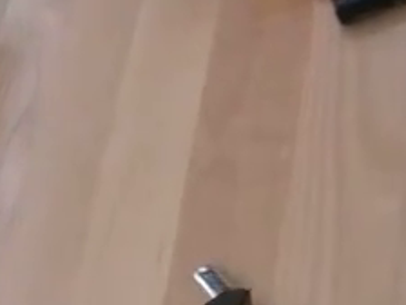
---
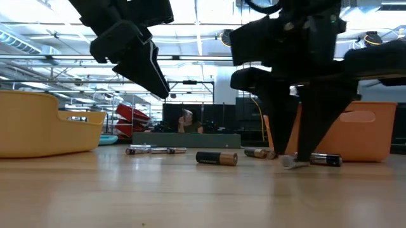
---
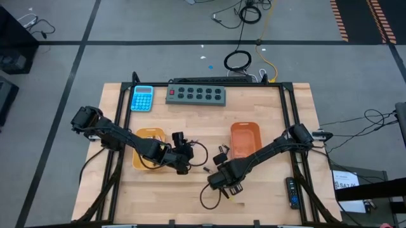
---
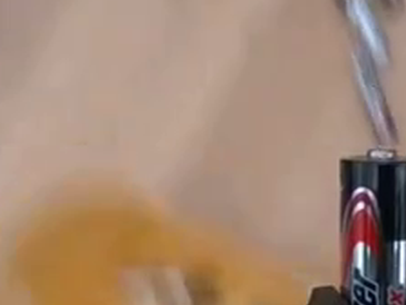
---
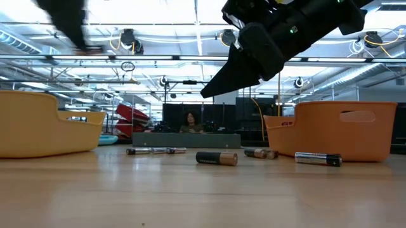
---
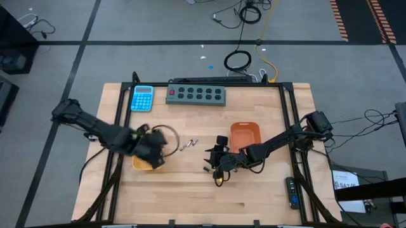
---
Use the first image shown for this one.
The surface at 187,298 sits 232 mm from the camera.
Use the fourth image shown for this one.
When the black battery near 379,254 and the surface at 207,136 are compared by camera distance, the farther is the surface at 207,136.
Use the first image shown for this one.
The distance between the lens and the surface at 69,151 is 296 mm.
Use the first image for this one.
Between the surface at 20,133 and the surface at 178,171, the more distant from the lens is the surface at 20,133.
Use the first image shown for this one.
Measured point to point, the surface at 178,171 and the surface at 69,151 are 64 mm apart.
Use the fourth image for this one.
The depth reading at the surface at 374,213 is 91 mm.
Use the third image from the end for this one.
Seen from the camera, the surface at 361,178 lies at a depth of 92 mm.
